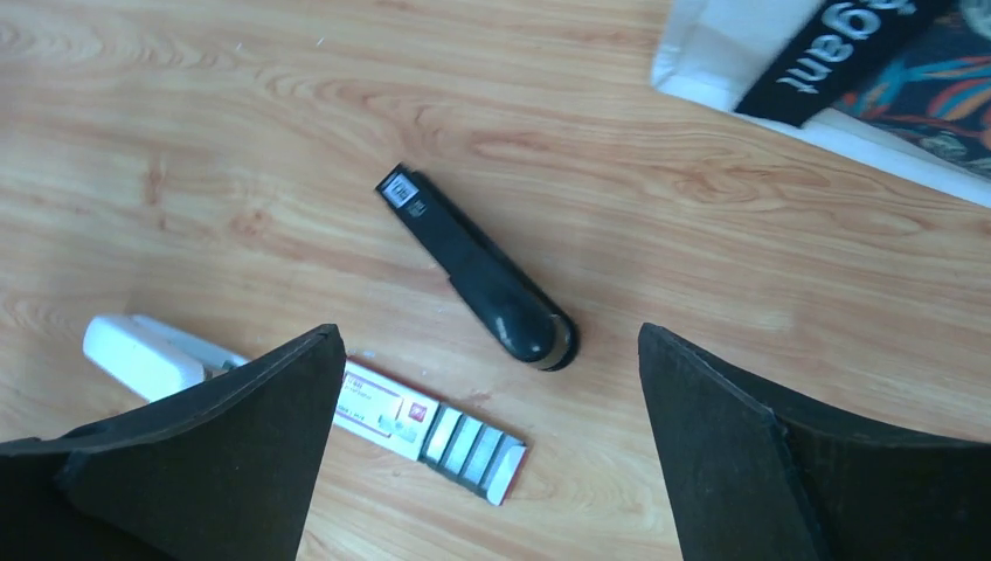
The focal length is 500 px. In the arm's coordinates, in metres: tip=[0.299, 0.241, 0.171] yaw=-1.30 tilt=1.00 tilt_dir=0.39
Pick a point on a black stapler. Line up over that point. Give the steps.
Black stapler: pixel (527, 324)
Going straight down, the gripper lands at: (514, 337)
Error right in the image ≈ 0.007 m
Error up in the image ≈ 0.006 m
Image right, in the arm's axes = (cos(yaw), sin(yaw)) = (cos(-1.30), sin(-1.30)) = (0.267, -0.964)
Image up, in the arm's axes = (-sin(yaw), cos(yaw)) = (0.964, 0.267)
Move = error right × image right + error up × image up = 0.007 × (0.267, -0.964) + 0.006 × (0.964, 0.267) = (0.008, -0.005) m
Target = tip + move = (0.299, 0.241) + (0.008, -0.005) = (0.307, 0.236) m
Length of the move = √(0.008² + (-0.005)²) = 0.009 m
Lined up before the move (within 0.02 m)? 0.009 < 0.02, so yes
